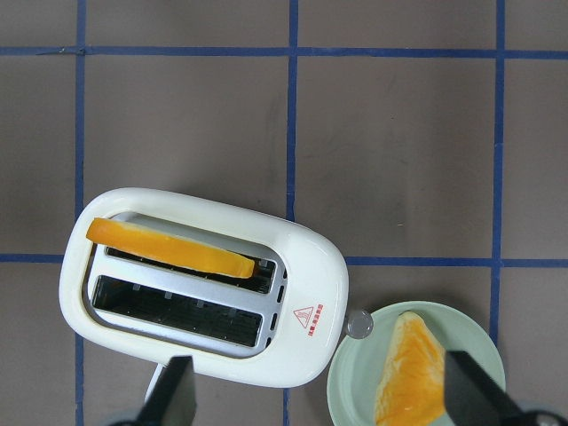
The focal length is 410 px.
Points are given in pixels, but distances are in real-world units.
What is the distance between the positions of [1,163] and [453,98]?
20.84 inches

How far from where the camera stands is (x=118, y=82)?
475 mm

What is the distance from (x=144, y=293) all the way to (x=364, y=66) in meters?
0.339

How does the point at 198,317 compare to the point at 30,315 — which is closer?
the point at 198,317

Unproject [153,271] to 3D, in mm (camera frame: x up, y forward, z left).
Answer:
(-45, 320, 103)

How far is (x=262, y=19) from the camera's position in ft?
1.545

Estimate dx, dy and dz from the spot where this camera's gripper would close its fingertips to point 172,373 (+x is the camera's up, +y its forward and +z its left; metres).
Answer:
(0.007, -0.030, 0.047)

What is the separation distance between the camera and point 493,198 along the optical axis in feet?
1.562

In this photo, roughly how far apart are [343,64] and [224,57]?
0.135 m

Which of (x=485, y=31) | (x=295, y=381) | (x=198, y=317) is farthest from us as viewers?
(x=485, y=31)

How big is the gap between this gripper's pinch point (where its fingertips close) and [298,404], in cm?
36.5

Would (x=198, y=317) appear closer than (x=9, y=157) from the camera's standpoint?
Yes

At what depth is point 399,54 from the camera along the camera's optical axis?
0.471 meters

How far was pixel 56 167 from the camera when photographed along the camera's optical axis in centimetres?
47.9

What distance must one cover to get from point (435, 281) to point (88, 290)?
364 mm

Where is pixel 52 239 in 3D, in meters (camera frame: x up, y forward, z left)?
(-0.031, 0.482, 0.273)

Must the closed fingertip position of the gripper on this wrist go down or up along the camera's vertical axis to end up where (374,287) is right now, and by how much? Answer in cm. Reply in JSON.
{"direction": "down", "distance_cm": 3.0}

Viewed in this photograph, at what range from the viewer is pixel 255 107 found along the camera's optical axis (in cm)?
47.5

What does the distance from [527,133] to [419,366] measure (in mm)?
291

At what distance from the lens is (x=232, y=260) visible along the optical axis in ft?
0.841

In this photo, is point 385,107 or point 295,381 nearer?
point 295,381

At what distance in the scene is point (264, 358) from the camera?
0.314 metres

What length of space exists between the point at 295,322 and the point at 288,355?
0.025m

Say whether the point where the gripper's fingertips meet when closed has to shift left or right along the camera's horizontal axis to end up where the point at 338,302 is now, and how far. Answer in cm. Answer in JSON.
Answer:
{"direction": "right", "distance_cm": 2.8}

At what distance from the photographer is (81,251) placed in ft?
1.045

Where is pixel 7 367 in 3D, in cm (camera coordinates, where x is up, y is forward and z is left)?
(-18.5, 48.9, 33.2)

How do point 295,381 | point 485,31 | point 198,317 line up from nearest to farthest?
point 295,381 < point 198,317 < point 485,31
